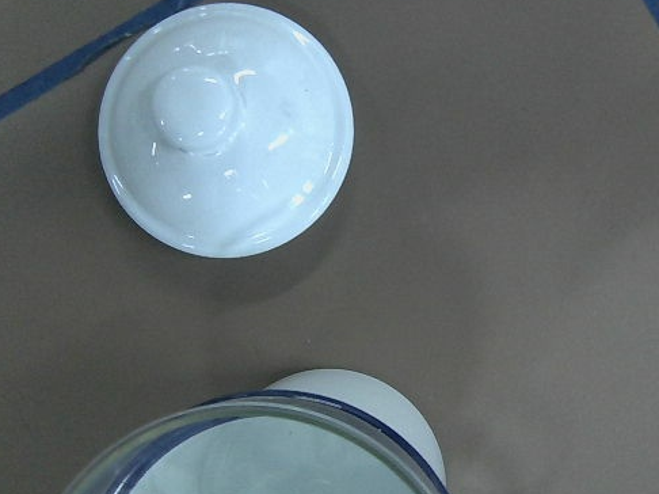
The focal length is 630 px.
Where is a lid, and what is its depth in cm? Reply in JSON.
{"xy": [225, 126], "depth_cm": 23.7}
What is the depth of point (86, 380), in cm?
27.6
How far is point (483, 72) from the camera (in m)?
0.276
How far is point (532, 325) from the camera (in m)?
0.271
